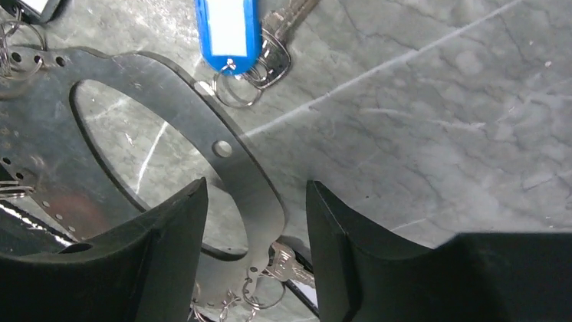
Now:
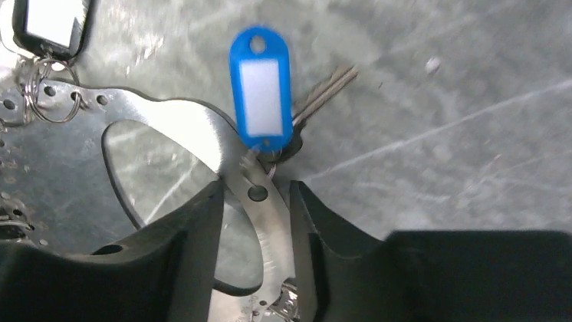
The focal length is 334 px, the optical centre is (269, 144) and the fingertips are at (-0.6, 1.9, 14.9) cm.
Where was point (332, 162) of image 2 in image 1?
[330, 85]
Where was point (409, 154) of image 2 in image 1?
[425, 67]
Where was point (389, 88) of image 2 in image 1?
out of view
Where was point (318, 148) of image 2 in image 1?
[311, 67]
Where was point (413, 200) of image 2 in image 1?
[437, 129]
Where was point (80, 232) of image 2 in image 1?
[72, 194]
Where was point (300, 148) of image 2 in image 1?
[289, 68]
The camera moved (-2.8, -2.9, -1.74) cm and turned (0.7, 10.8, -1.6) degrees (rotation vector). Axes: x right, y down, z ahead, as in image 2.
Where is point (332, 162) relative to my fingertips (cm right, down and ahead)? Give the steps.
In image 1: (330, 85)
Lens distortion: small
Without the rotation = (330, 85) rotated by (-0.7, -10.8, 1.6) degrees = (268, 91)
Disparity in y = 91 - 162 = -71 px
Pixels from centre = 91 - 144 = -53 px
Depth = (focal length * move down - pixels from centre * move ahead) / disparity = (334 * (-2.9) - (-53) * (-1.74)) / (-71) = (-968.6 - 92.22) / (-71) = -1060.82 / (-71) = 14.9 cm
Right of the camera = (x - centre x) * depth / focal length = (332 - 269) * 14.9 / 334 = 2.8 cm
Down from the camera = (y - centre y) * depth / focal length = (162 - 144) * 14.9 / 334 = 0.8 cm
Offset = (right, down, depth) - fingertips = (2.8, 0.8, 14.9) - (-0.6, 1.9, 14.9) = (3.4, -1.1, 0.0) cm
Between the fingers? maybe
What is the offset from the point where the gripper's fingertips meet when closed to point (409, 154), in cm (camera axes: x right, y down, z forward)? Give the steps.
In image 1: (425, 67)
Lens distortion: small
Without the rotation = (425, 67) rotated by (-0.7, -10.8, 1.6) degrees = (355, 79)
Disparity in y = 79 - 154 = -75 px
Pixels from centre = 79 - 144 = -65 px
Depth = (focal length * move down - pixels from centre * move ahead) / disparity = (334 * (-2.9) - (-65) * (-1.74)) / (-75) = (-968.6 - 113.1) / (-75) = -1081.7 / (-75) = 14.4 cm
Right of the camera = (x - centre x) * depth / focal length = (409 - 269) * 14.4 / 334 = 6.0 cm
Down from the camera = (y - centre y) * depth / focal length = (154 - 144) * 14.4 / 334 = 0.4 cm
Offset = (right, down, depth) - fingertips = (6.0, 0.4, 14.4) - (-0.6, 1.9, 14.9) = (6.6, -1.5, -0.5) cm
Between the fingers? no
